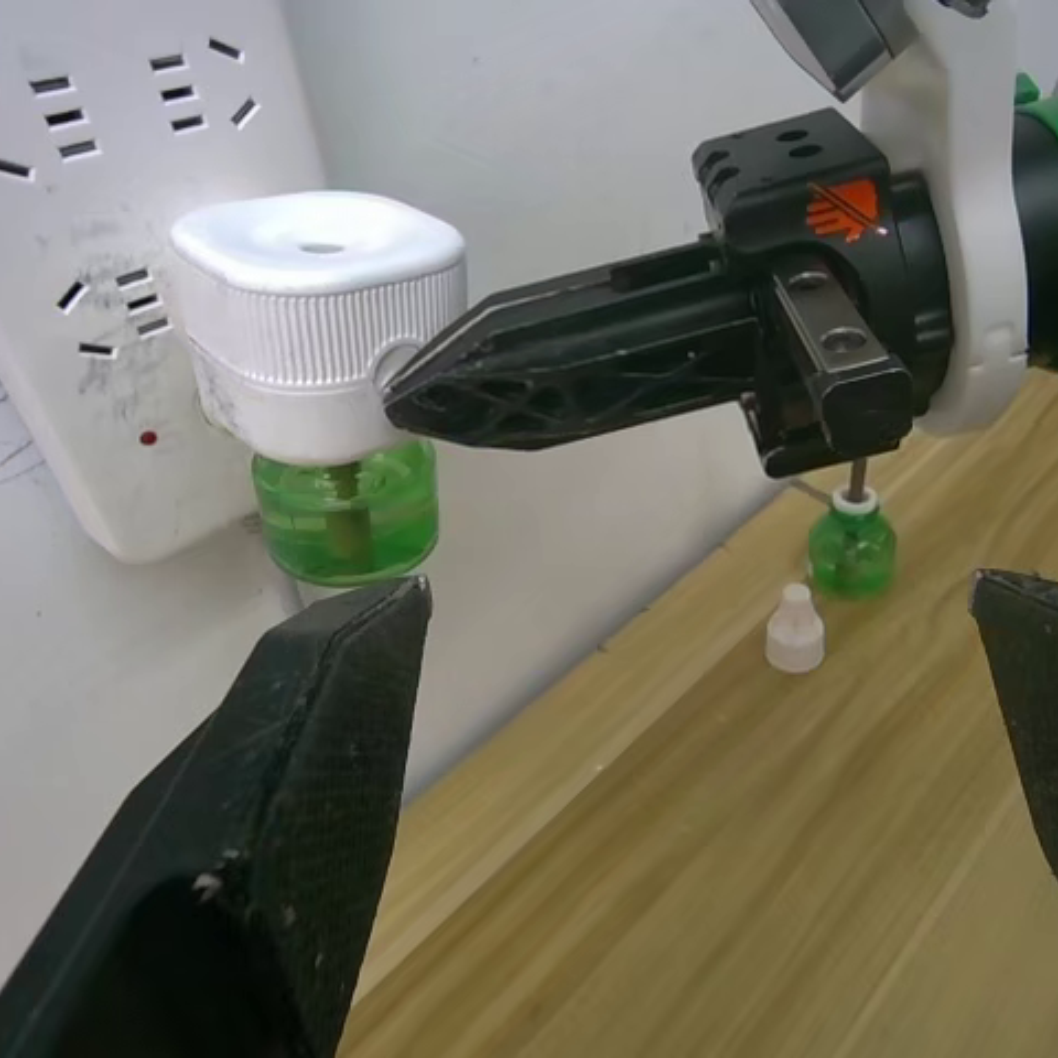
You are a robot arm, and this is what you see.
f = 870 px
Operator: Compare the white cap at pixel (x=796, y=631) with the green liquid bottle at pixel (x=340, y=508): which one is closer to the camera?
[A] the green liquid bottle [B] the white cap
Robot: A
